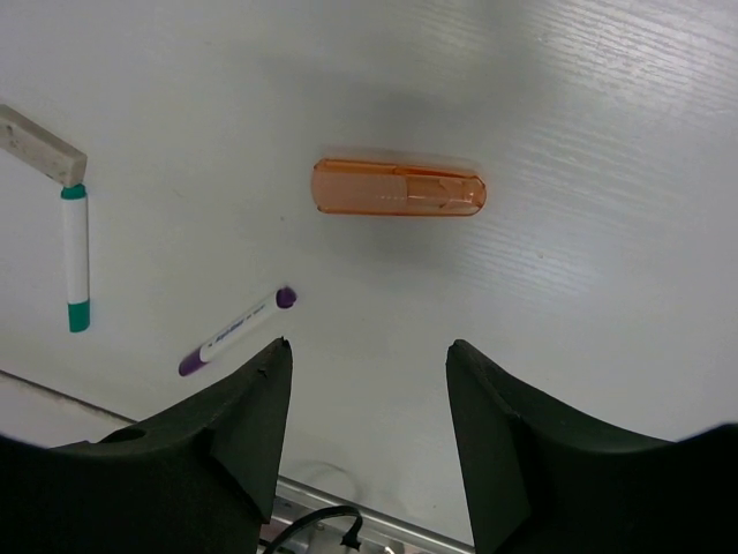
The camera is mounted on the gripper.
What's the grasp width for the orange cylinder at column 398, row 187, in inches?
1.0 inches
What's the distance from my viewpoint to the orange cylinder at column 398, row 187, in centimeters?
21.6 centimeters
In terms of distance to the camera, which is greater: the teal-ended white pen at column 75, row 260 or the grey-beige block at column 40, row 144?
the teal-ended white pen
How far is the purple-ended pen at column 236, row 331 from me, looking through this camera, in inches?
11.7 inches
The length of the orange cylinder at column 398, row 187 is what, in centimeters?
8.4 centimeters
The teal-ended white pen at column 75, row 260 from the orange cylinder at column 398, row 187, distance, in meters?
0.229 meters
